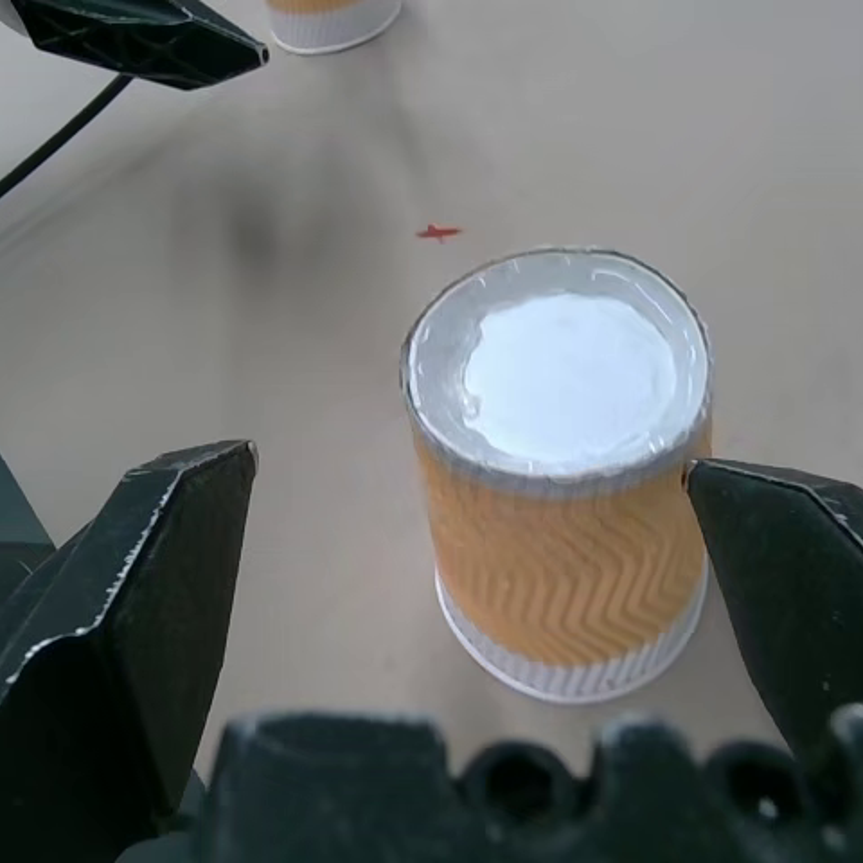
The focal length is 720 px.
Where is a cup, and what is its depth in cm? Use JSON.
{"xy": [558, 369], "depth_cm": 12.8}
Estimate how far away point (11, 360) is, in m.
0.27
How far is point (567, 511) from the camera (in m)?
0.12
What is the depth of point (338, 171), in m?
0.31
